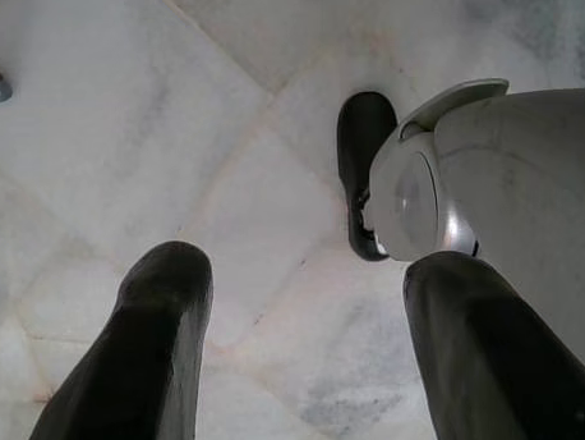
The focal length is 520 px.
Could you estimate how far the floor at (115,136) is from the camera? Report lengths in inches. 23.9 in
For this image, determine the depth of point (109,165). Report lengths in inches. 24.2 in
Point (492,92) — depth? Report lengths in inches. 9.8 in
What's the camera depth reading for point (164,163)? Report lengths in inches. 24.2 in
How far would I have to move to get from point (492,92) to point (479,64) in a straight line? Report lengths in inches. 15.2 in
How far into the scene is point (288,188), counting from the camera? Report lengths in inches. 24.4 in
